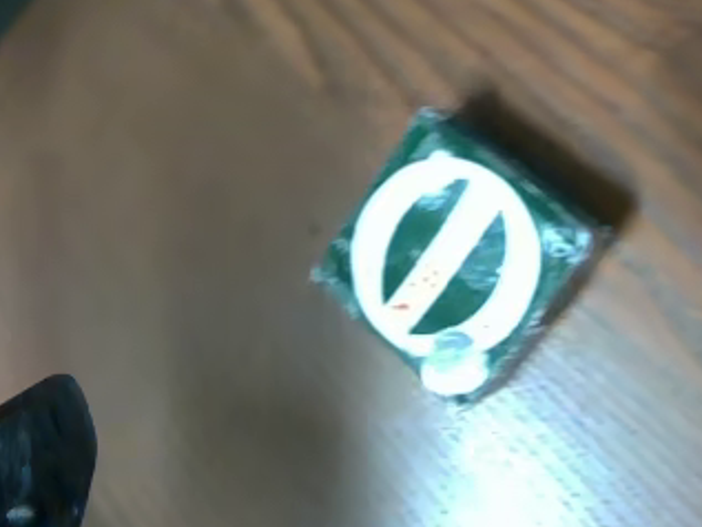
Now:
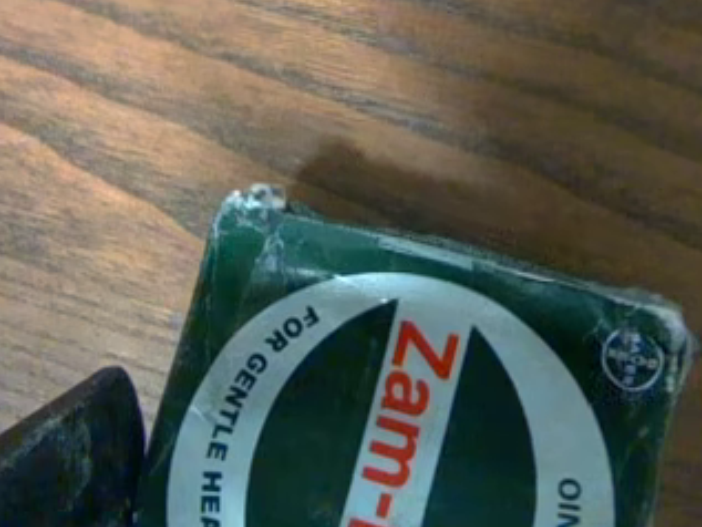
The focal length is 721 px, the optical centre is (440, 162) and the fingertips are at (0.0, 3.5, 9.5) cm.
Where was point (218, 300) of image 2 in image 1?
[401, 153]
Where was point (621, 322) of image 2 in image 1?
[561, 225]
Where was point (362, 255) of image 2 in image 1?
[467, 153]
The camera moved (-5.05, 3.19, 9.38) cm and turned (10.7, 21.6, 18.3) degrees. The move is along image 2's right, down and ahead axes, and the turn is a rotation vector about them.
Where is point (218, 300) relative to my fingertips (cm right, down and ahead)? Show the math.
Same point in image 1: (401, 153)
Lens distortion: small
With the camera's turn undone = (401, 153) rotated by (-10.7, -21.6, -18.3) degrees = (132, 356)
Parallax in x = 132 - 218 = -86 px
Pixels from centre = 132 - 440 = -308 px
Depth = (focal length * move right - pixels from centre * move ahead) / parallax = (721 * (-5.05) - (-308) * 9.38) / (-86) = (-3641.05 - (-2889.04)) / (-86) = -752.01 / (-86) = 8.7 cm
Right of the camera = (x - centre x) * depth / focal length = (218 - 440) * 8.7 / 721 = -2.7 cm
Down from the camera = (y - centre y) * depth / focal length = (300 - 162) * 8.7 / 721 = 1.7 cm
Offset = (right, down, depth) - fingertips = (-2.7, 1.7, 8.7) - (0.0, 3.5, 9.5) = (-2.7, -1.8, -0.8) cm
Between the fingers? no
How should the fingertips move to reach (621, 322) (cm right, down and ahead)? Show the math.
Same point in image 1: (561, 225)
Lens distortion: small
With the camera's turn undone = (561, 225) rotated by (-10.7, -21.6, -18.3) degrees = (326, 365)
Parallax in x = 326 - 621 = -295 px
Pixels from centre = 326 - 440 = -114 px
Depth = (focal length * move right - pixels from centre * move ahead) / parallax = (721 * (-5.05) - (-114) * 9.38) / (-295) = (-3641.05 - (-1069.32)) / (-295) = -2571.73 / (-295) = 8.7 cm
Right of the camera = (x - centre x) * depth / focal length = (621 - 440) * 8.7 / 721 = 2.2 cm
Down from the camera = (y - centre y) * depth / focal length = (322 - 162) * 8.7 / 721 = 1.9 cm
Offset = (right, down, depth) - fingertips = (2.2, 1.9, 8.7) - (0.0, 3.5, 9.5) = (2.2, -1.6, -0.8) cm
Between the fingers? maybe
